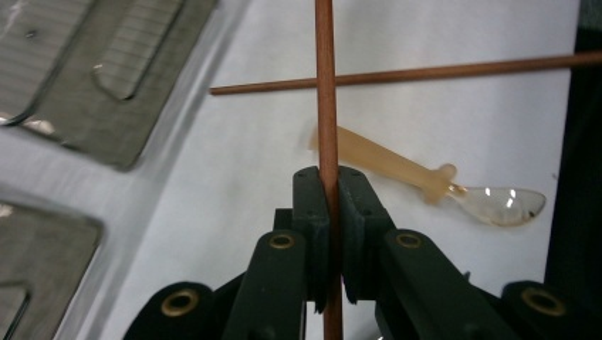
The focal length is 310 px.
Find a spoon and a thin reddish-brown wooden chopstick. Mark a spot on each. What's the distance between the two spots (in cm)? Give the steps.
Spoon: pixel (504, 207), depth: about 17.1 cm
Thin reddish-brown wooden chopstick: pixel (584, 60), depth: about 18.6 cm
Gap in the image plane: about 10.6 cm
Depth gap = 18.6 - 17.1 = 1.5 cm
Straight-line distance = sqrt(gap in the image plane^2 + depth gap^2) = sqrt(10.6^2 + 1.5^2) = 10.7 cm
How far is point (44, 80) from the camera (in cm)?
12.9
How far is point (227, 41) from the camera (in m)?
0.220
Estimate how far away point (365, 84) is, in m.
0.201
